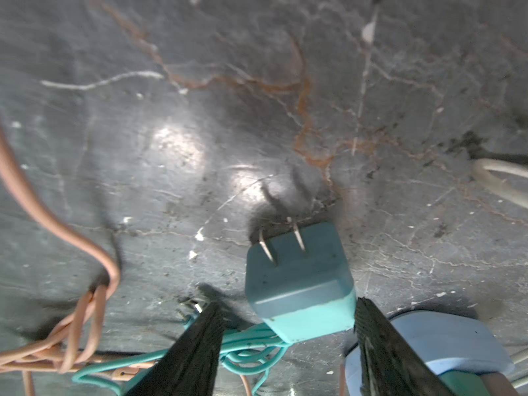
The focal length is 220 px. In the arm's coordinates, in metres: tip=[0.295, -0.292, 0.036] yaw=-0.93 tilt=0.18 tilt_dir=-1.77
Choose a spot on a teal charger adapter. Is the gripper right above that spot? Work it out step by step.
Teal charger adapter: at (299, 281)
Spot straight below the gripper: (289, 314)
Error right in the picture ~ 0.003 m
Error up in the picture ~ 0.021 m
Picture right, in the arm's axes = (cos(yaw), sin(yaw)) = (cos(-0.93), sin(-0.93)) = (0.598, -0.802)
Picture up, in the arm's axes = (-sin(yaw), cos(yaw)) = (0.802, 0.598)
Move = error right * picture right + error up * picture up = 0.003 * (0.598, -0.802) + 0.021 * (0.802, 0.598) = (0.019, 0.010) m
New position = tip + move = (0.295, -0.292) + (0.019, 0.010) = (0.314, -0.282) m
Distance to move = sqrt(0.019**2 + 0.010**2) = 0.021 m
Lined up (within 0.02 m)? 0.021 >= 0.02, so no
